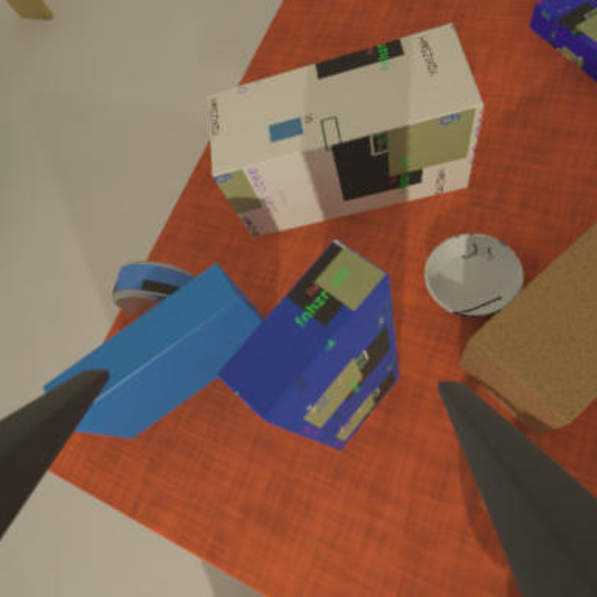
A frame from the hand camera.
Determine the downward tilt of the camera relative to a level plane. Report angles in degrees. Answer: 65°
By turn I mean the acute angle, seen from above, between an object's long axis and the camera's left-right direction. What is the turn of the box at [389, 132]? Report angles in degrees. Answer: 7°
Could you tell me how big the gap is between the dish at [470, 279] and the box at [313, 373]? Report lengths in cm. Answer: 7 centimetres
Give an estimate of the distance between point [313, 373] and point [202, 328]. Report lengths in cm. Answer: 17 centimetres
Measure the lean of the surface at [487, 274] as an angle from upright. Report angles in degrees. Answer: 90°
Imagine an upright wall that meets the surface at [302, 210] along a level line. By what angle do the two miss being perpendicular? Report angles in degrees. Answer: 90°
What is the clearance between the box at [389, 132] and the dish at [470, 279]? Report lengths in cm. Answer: 6 centimetres
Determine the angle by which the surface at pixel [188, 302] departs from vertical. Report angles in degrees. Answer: 90°
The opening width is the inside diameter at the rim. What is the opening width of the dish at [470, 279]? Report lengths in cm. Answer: 8 centimetres
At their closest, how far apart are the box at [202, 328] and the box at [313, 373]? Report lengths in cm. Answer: 8 centimetres
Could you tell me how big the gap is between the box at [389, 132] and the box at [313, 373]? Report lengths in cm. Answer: 15 centimetres
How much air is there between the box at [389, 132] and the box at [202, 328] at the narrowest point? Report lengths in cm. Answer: 8 centimetres
